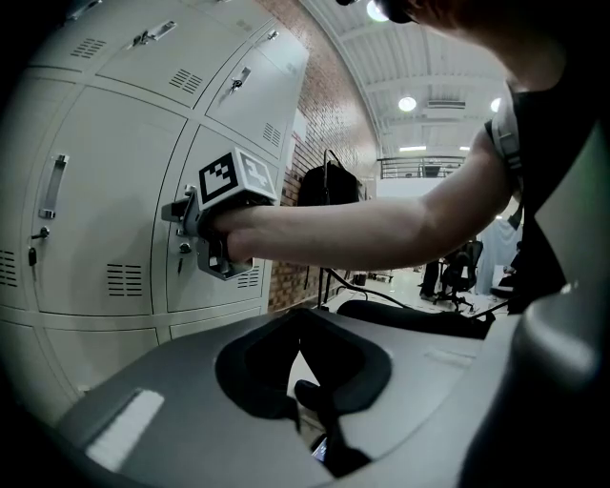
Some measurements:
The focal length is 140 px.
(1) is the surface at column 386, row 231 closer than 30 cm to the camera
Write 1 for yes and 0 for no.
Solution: 1
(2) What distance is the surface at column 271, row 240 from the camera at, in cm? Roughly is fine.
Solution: 14 cm.
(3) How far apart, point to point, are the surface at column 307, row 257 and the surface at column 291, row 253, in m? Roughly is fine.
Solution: 0.02 m.
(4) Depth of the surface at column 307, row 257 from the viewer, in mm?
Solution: 148 mm.
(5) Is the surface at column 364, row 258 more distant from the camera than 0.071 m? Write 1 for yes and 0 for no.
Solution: 1
